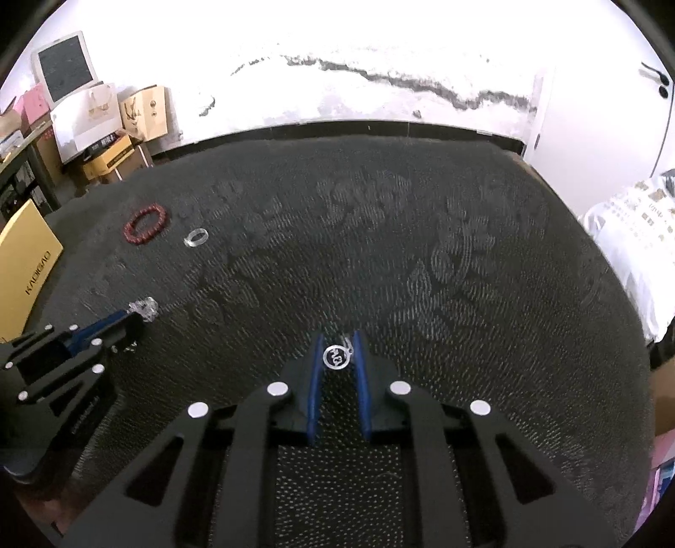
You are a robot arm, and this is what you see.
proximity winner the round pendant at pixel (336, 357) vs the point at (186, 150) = round pendant at pixel (336, 357)
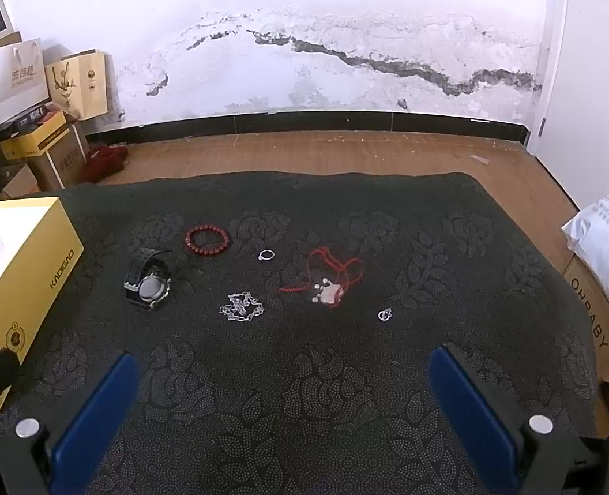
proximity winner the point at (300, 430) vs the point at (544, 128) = point at (300, 430)
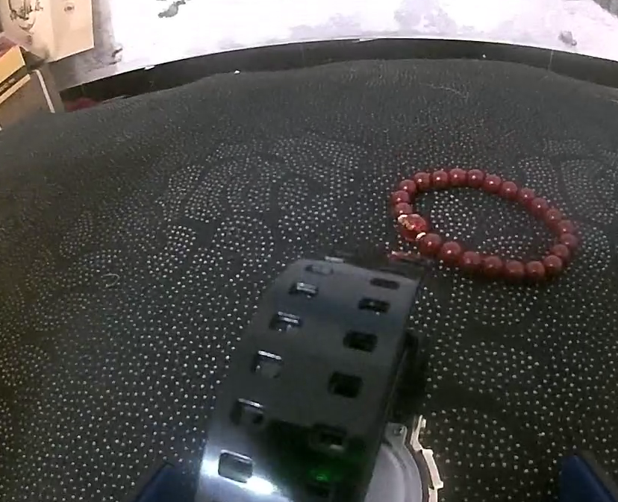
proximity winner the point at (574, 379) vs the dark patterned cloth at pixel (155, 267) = point at (574, 379)
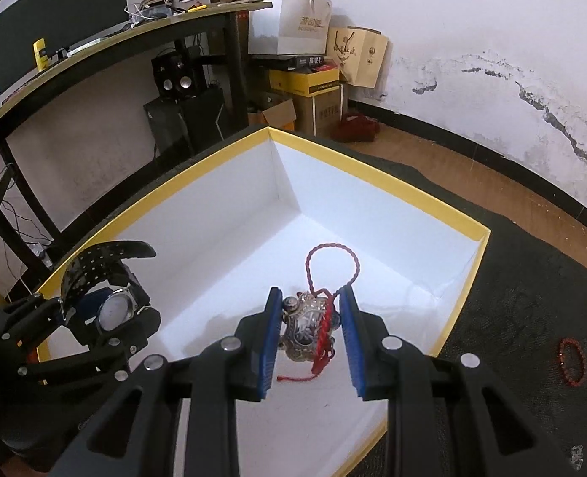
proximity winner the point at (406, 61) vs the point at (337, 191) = point at (337, 191)
